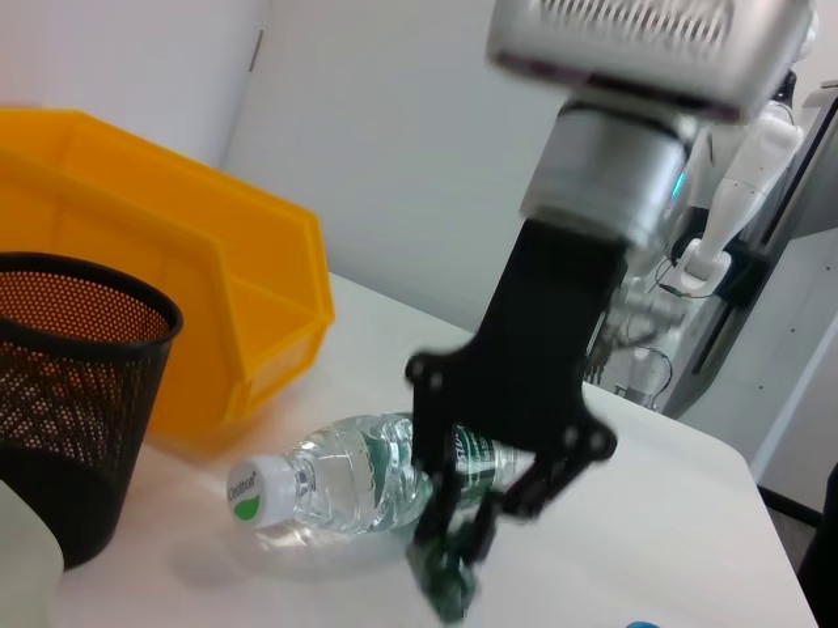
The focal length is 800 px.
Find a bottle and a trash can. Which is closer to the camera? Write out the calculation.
Bottle: pixel (350, 480), depth ~ 38.2 cm
Trash can: pixel (97, 399), depth ~ 29.9 cm
Compare the depths: 29.9 < 38.2
Closer to the camera: trash can
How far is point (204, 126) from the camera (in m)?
0.786
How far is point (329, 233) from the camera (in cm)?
86.7
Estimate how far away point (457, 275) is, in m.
0.853
